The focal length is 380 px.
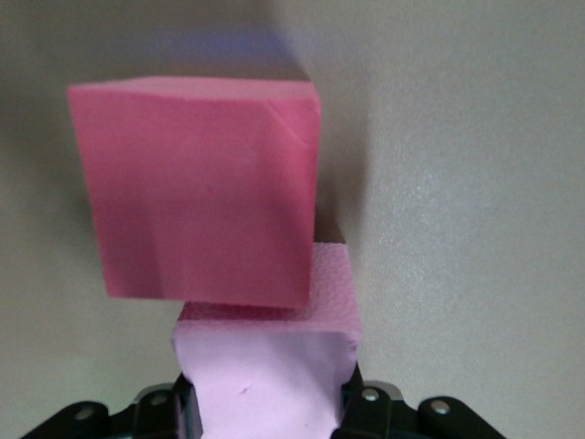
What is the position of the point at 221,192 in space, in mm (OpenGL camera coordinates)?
(-18, 7, -97)

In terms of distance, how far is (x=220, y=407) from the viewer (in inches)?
4.97

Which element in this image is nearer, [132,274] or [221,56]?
[132,274]

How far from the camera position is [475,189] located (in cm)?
15.6

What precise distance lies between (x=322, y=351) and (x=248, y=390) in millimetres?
29

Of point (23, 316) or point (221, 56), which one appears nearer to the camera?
point (221, 56)

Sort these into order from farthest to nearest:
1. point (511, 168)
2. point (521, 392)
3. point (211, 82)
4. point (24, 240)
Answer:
point (521, 392) → point (24, 240) → point (511, 168) → point (211, 82)

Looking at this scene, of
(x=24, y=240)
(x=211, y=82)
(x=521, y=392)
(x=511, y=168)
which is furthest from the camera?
(x=521, y=392)

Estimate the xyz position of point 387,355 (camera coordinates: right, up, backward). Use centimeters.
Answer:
(4.8, -6.9, -19.2)

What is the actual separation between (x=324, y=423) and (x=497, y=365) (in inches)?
4.47

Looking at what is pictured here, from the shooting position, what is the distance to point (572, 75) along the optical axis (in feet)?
0.453

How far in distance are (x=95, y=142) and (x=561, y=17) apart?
0.511ft

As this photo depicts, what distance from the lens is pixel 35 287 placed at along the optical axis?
18.4cm

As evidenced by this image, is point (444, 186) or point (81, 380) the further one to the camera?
point (81, 380)

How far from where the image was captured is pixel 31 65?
14.5 centimetres

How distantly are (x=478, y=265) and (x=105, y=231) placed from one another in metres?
0.151

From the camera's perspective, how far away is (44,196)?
0.165 m

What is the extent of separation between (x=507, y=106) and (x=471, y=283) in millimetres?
79

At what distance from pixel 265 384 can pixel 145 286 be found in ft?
0.162

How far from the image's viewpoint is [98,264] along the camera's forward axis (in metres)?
0.177

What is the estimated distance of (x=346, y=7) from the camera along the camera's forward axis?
0.133 meters

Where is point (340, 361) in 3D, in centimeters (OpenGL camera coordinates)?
(1.5, -4.4, -11.8)

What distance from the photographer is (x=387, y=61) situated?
0.139m
